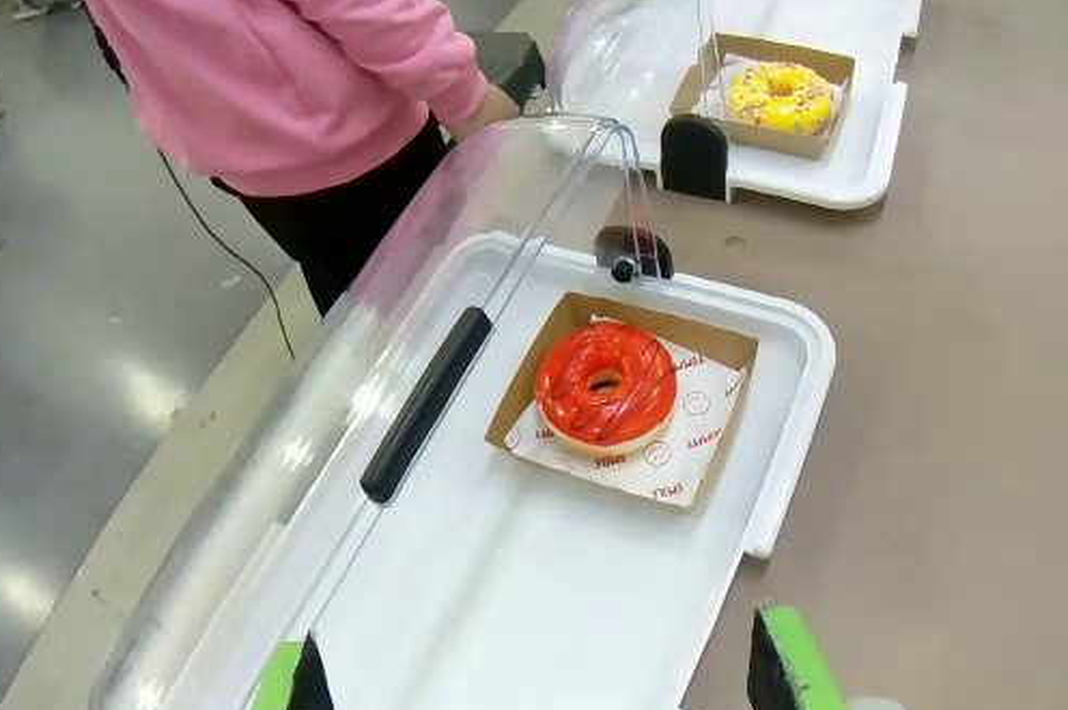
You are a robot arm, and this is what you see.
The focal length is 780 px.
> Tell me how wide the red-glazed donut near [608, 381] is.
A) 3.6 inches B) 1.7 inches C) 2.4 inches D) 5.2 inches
A) 3.6 inches
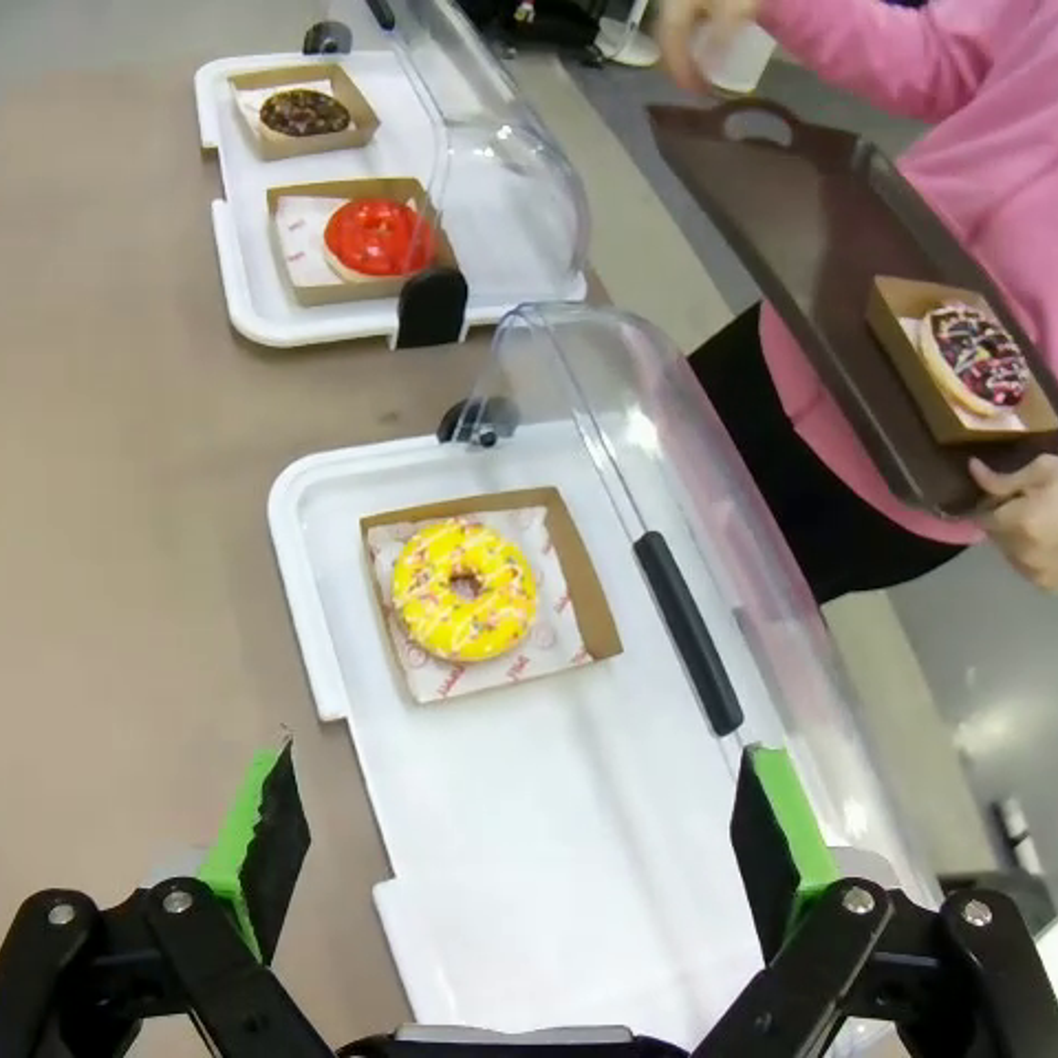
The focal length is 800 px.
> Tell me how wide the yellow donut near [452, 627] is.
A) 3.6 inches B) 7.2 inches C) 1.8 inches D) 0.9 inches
A) 3.6 inches
